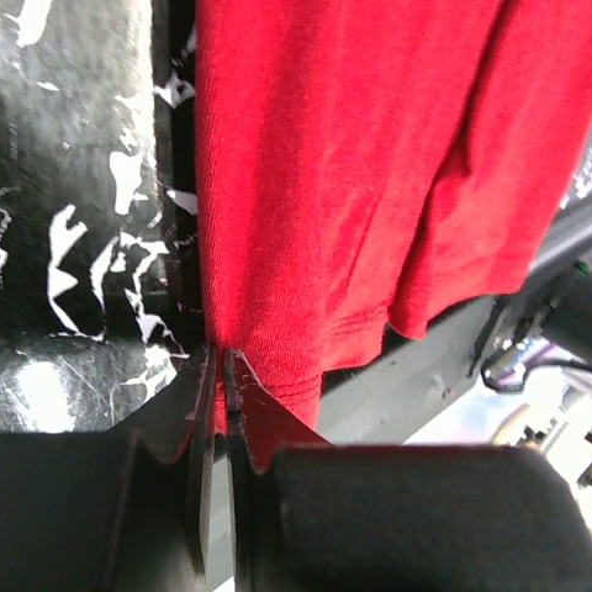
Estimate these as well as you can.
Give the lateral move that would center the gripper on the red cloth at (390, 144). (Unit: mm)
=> Something like 54 millimeters to the right.
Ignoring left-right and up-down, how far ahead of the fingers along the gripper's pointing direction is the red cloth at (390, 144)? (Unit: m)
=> I'd say 0.056 meters.
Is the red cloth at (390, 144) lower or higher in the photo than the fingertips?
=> In the photo, the red cloth at (390, 144) appears higher than the fingertips.
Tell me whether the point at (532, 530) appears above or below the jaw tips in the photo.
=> The point at (532, 530) appears below the jaw tips in the photo.
